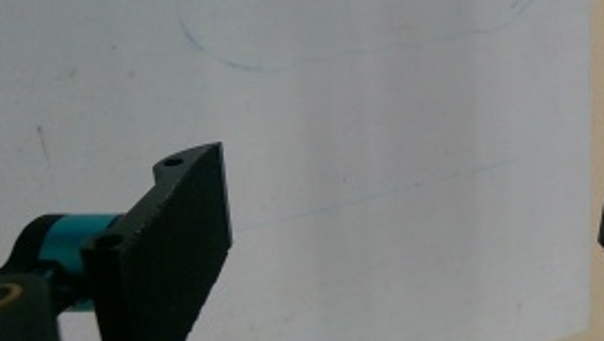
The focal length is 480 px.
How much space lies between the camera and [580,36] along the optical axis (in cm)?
23.6

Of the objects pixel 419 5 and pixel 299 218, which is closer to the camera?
pixel 419 5

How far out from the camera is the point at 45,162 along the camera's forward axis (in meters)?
0.22

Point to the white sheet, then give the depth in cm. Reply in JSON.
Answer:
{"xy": [339, 96], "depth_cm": 22.6}

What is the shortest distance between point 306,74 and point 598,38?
0.18 metres

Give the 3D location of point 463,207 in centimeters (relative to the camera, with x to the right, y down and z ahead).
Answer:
(8.8, 2.0, 25.4)

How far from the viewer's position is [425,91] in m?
0.23

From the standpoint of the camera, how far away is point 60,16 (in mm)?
200

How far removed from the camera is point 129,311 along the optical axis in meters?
0.07

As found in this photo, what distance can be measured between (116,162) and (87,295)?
5.99 inches

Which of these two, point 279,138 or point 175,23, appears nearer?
point 175,23

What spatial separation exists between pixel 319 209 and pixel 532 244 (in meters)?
0.13

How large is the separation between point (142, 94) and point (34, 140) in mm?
47

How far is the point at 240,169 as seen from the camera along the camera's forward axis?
0.752 ft

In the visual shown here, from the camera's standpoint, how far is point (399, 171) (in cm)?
24.2

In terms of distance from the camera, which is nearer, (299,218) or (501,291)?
(299,218)

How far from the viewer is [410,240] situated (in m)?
0.25

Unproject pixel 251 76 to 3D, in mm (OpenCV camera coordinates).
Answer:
(-22, -42, 217)
